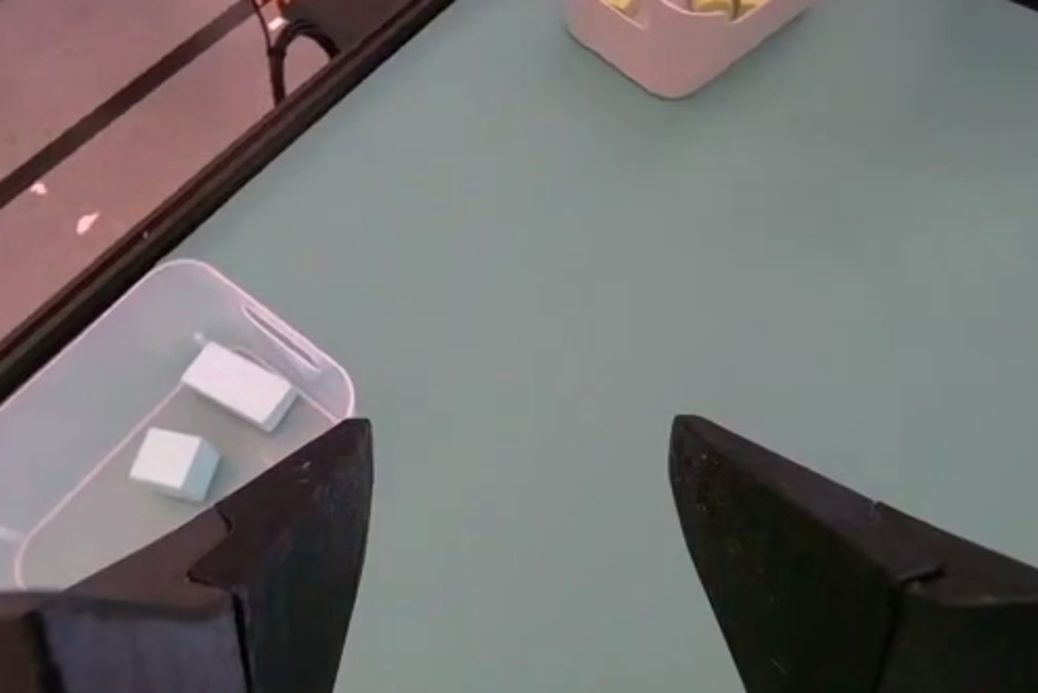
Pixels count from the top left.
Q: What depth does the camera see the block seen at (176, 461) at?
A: 14.1 in
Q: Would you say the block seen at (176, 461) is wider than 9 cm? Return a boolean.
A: false
